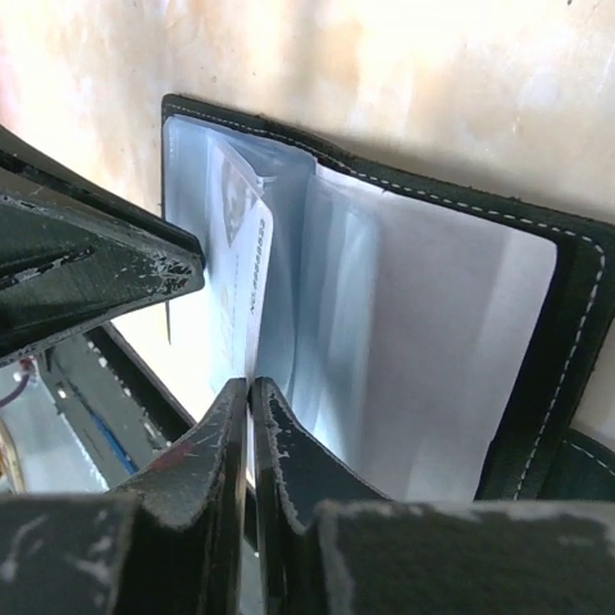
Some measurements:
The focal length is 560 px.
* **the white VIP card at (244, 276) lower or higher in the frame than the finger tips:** higher
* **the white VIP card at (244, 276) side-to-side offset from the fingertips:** 2 mm to the left
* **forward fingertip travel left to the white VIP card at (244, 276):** 25 mm
